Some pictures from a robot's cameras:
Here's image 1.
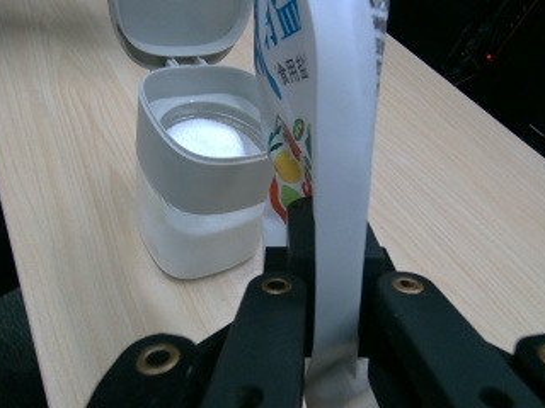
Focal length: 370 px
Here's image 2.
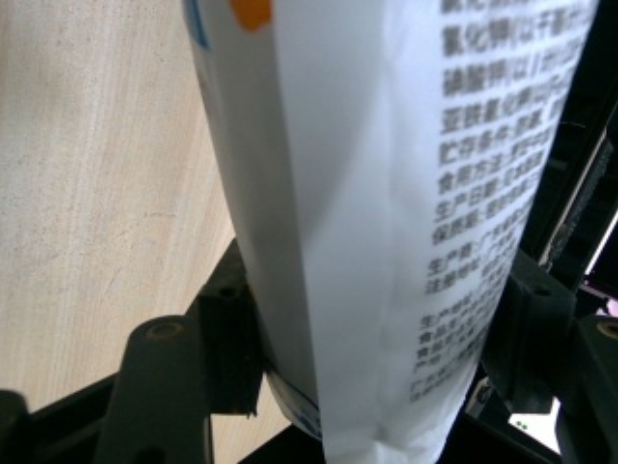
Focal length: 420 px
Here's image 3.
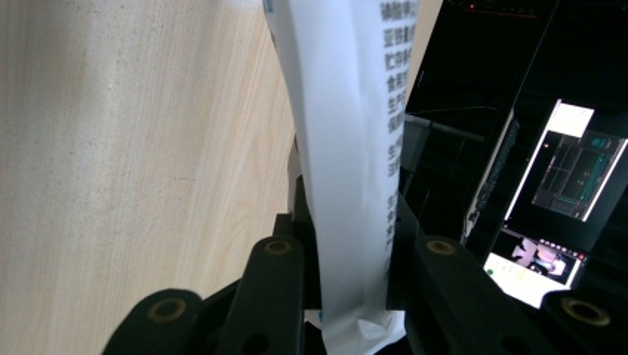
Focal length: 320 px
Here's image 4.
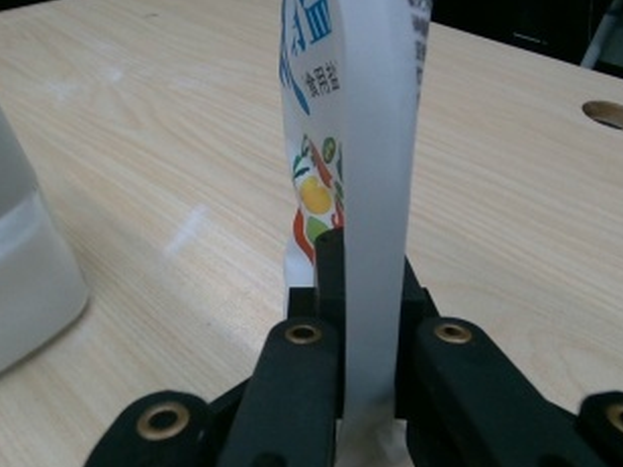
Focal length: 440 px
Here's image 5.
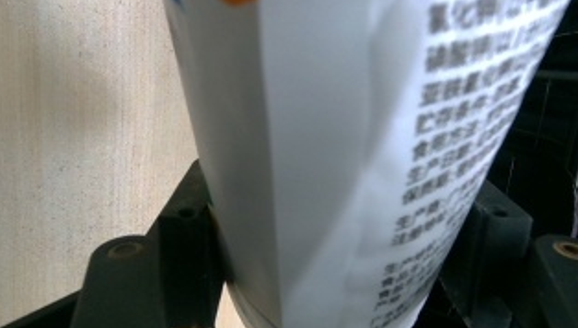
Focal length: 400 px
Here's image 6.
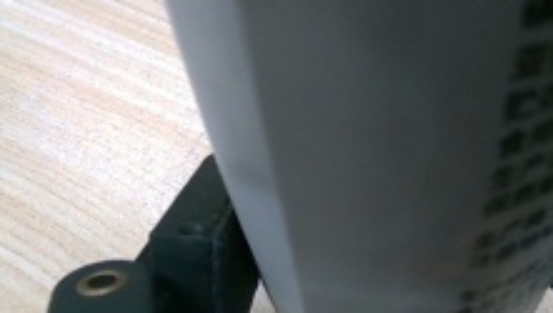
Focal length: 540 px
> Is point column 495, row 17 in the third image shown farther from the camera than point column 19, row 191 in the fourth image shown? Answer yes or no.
yes
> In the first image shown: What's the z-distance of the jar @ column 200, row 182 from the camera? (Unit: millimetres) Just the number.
167
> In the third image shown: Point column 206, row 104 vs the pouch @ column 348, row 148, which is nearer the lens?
pouch @ column 348, row 148
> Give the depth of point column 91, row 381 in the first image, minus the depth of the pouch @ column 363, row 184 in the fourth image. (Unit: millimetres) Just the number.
118
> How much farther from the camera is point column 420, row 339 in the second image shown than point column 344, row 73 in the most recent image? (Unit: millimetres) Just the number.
29
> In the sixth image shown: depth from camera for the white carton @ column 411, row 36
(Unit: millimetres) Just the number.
33
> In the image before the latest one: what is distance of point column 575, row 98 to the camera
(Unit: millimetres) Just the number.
1134
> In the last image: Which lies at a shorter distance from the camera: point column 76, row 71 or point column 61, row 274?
point column 61, row 274
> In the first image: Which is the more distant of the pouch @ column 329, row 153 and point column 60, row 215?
point column 60, row 215
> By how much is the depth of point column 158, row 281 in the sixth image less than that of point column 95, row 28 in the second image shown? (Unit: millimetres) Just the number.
87
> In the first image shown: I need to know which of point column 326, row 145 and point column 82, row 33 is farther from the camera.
point column 82, row 33
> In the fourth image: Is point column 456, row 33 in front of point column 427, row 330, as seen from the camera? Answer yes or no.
no
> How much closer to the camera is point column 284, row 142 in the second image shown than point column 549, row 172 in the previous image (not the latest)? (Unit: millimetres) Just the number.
1074
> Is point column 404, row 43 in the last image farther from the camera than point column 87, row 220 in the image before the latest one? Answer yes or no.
no
